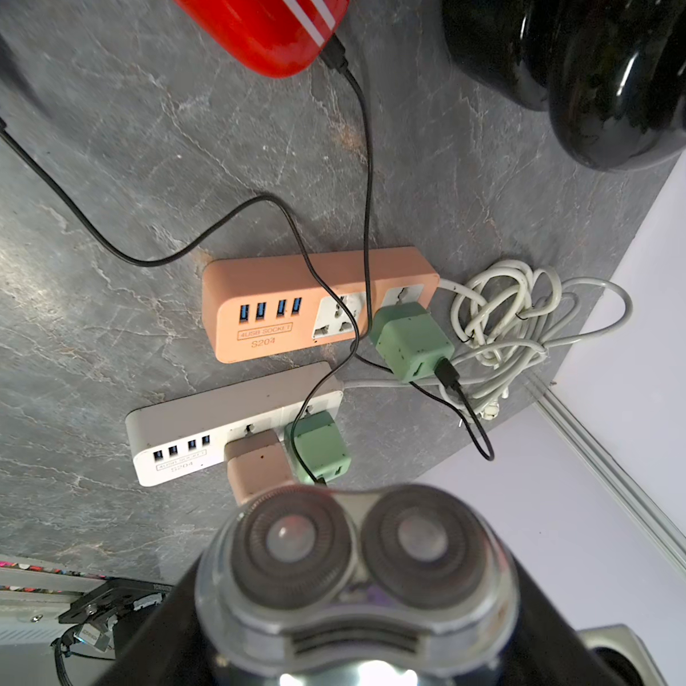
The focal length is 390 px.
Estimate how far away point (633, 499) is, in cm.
73.2
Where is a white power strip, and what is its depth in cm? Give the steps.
Location: (180, 432)
Endpoints: (131, 451), (299, 407)
Size in pixels = √((299 − 131)² + (451 − 407)²) = 174 px
Actual size ≈ 11.7 cm
Depth = focal length × actual size / size in pixels = 390 × 11.7 / 174 = 26.2 cm
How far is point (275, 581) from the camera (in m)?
0.061
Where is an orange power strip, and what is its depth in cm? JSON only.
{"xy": [268, 310], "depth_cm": 21.8}
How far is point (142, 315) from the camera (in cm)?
21.7
